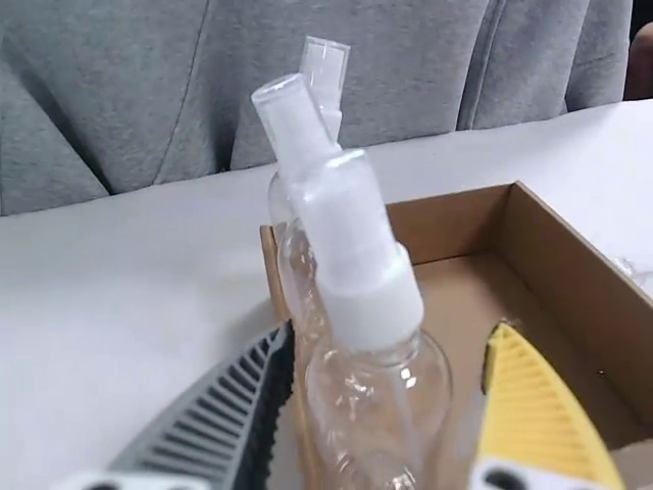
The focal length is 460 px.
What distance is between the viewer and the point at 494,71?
0.442 m

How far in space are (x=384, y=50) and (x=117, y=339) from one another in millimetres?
307

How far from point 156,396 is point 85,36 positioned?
0.268 metres

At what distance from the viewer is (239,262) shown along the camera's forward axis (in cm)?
33.5

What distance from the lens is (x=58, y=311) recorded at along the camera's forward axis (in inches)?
12.21

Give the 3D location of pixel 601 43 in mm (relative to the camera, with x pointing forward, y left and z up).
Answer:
(465, -276, 205)

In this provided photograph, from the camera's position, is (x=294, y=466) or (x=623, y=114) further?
(x=623, y=114)

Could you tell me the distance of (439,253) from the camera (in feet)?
1.009

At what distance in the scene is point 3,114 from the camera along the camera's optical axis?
0.349 metres

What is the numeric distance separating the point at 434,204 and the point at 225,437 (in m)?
0.220

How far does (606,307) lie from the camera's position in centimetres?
23.1

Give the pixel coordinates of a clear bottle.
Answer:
(377, 397)

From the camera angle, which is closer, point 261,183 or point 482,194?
point 482,194

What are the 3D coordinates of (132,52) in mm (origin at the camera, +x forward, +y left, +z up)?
(355, 150, 149)

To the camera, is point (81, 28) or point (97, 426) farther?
point (81, 28)

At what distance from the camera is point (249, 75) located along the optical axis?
1.281 ft

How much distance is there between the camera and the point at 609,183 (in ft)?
1.268

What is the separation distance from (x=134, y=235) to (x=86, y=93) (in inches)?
4.63
